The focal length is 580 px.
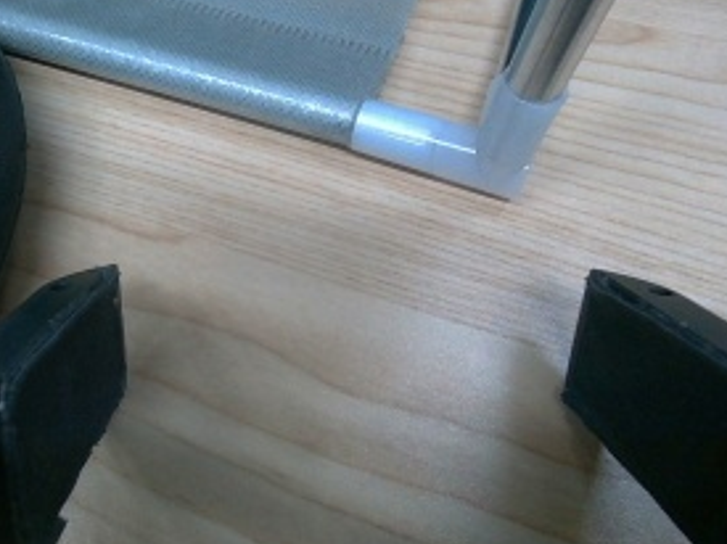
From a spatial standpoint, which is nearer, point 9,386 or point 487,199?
point 9,386

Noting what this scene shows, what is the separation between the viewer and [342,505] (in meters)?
0.10

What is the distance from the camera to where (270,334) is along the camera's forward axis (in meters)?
0.11

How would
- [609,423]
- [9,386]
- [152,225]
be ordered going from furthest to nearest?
[152,225], [609,423], [9,386]

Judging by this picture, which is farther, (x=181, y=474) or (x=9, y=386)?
(x=181, y=474)

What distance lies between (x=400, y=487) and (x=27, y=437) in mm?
60

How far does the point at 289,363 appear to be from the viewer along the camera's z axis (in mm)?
105

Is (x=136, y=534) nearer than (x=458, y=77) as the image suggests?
Yes

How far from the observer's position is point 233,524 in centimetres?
9.1

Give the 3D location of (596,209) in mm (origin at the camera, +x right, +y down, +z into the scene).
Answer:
(49, -13, 129)

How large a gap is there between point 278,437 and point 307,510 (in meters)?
0.01

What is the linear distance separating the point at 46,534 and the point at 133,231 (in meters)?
0.07

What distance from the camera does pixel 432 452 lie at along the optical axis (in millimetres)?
101

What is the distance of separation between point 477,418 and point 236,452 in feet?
0.14

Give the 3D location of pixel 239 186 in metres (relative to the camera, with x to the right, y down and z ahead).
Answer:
(-0.027, -0.019, 0.122)

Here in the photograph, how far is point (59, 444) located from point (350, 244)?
6.8 centimetres

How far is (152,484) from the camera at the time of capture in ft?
0.30

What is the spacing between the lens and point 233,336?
106 millimetres

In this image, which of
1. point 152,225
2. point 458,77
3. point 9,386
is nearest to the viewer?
point 9,386

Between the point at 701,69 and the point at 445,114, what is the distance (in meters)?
0.07

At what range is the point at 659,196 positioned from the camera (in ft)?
0.44

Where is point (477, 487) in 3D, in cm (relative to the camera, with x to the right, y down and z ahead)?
(1.9, 3.6, 9.9)

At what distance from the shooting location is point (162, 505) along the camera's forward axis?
0.298ft
